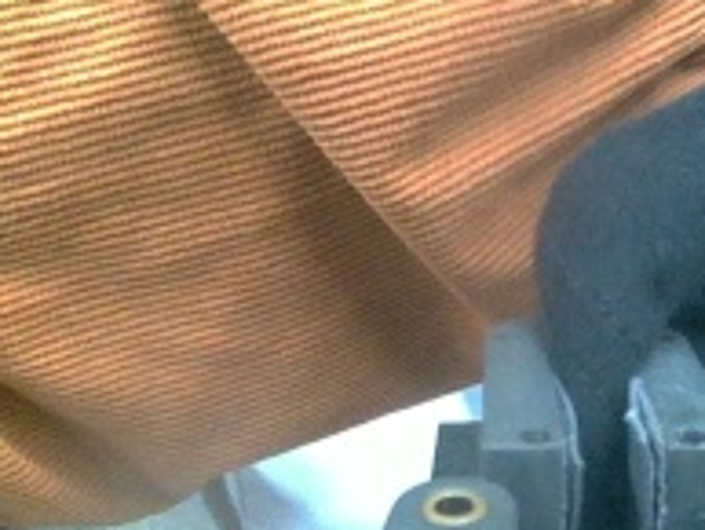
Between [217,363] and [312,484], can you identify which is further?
[312,484]

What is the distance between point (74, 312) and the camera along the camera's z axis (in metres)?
0.15

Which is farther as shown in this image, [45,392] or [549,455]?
[45,392]

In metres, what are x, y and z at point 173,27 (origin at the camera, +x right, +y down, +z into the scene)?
(-0.027, -0.037, 0.135)

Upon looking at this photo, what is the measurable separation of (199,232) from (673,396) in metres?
0.09

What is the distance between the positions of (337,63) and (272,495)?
0.636ft

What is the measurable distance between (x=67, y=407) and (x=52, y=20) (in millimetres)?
68

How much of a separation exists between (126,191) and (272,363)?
0.04 meters

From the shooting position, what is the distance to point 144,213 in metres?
0.15

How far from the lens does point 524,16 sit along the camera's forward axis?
0.421 ft

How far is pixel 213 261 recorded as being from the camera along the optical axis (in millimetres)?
151

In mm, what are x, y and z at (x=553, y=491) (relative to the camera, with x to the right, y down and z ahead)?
(20, 22, 75)

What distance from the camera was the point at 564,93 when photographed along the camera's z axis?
0.14 m

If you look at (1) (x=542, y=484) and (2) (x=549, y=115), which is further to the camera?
(2) (x=549, y=115)

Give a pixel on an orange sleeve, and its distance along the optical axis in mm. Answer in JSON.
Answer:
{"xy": [191, 169], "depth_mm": 144}

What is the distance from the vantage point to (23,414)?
15.8cm

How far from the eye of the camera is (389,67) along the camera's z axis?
0.12 metres

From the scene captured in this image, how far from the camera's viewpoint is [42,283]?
147 mm
